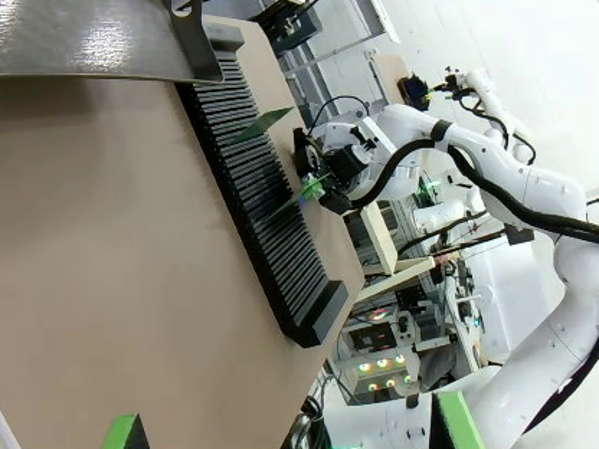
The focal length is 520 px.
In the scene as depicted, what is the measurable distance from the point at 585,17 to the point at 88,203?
3288mm

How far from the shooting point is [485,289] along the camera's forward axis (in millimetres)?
2986

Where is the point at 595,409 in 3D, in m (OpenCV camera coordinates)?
(1.611, 0.956, 2.376)

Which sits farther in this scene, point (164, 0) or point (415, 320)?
point (415, 320)

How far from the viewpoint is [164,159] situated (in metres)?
0.59

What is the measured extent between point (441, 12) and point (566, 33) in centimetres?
80.4

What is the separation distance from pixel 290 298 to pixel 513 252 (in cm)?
254.2

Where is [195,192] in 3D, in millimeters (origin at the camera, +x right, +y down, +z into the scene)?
(-128, -41, 633)

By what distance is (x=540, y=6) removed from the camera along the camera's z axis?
2810 millimetres

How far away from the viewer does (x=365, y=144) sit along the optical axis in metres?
0.84

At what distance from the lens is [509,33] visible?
291.7 cm

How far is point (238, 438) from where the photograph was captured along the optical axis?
545 mm

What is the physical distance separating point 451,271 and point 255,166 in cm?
219.6

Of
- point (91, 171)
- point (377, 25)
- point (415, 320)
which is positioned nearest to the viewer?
point (91, 171)

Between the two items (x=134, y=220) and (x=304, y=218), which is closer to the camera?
(x=134, y=220)

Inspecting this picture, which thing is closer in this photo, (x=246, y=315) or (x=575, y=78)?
(x=246, y=315)

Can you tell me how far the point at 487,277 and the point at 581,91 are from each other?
1.33 m

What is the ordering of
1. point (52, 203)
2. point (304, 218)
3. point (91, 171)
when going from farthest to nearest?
point (304, 218), point (91, 171), point (52, 203)

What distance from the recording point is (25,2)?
0.34 metres

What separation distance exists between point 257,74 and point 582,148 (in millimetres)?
2808

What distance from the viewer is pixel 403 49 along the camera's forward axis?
3.12 m

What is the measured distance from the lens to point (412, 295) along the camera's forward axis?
9.691 ft

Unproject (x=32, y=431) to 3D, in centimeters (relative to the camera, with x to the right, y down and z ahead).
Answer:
(-19.3, 14.7, 32.2)
